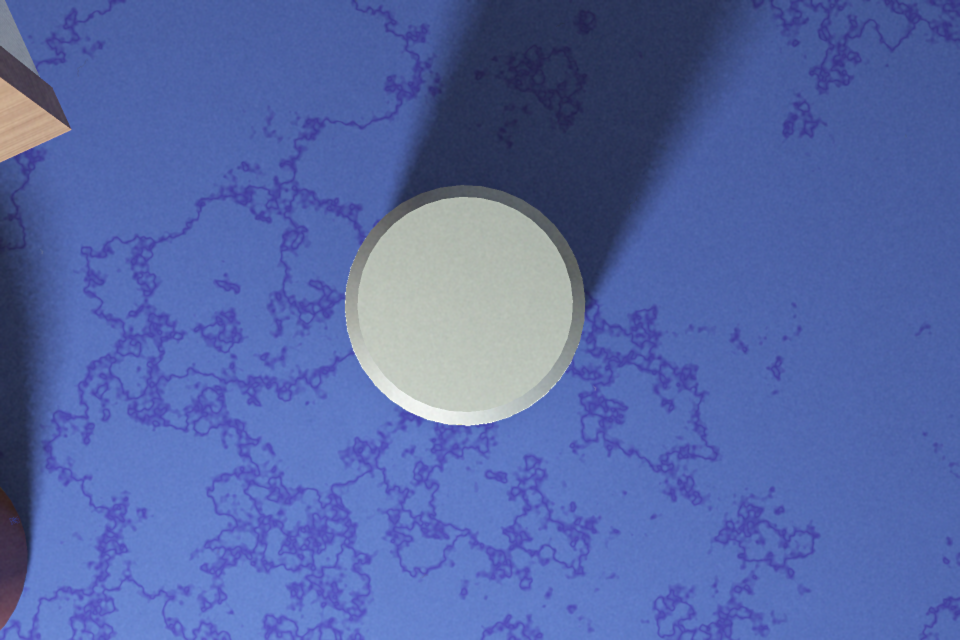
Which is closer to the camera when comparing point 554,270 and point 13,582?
point 554,270

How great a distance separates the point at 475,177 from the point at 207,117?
98mm

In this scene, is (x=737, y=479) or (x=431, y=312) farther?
(x=737, y=479)

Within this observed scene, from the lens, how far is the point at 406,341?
697 millimetres

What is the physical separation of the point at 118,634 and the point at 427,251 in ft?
0.660

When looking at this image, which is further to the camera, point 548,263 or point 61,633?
point 61,633

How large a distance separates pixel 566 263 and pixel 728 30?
15.5 centimetres

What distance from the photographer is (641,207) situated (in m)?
0.810

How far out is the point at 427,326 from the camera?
697mm

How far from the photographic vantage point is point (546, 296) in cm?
69.8

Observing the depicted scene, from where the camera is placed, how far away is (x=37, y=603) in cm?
80.2

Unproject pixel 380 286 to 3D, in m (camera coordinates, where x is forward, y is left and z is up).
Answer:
(0.698, 0.030, 0.010)

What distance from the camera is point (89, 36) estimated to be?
2.657 ft

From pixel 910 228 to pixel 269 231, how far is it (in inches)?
8.97

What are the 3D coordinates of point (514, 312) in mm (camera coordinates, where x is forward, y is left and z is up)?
(698, -11, 2)

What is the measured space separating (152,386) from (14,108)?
287 millimetres

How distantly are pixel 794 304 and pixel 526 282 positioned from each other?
148 millimetres

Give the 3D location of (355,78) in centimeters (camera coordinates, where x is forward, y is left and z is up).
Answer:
(81.0, 4.4, 8.6)

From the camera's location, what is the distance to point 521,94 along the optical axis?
81.1cm

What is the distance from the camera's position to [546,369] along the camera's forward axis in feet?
2.288

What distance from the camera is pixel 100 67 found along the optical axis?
31.87 inches
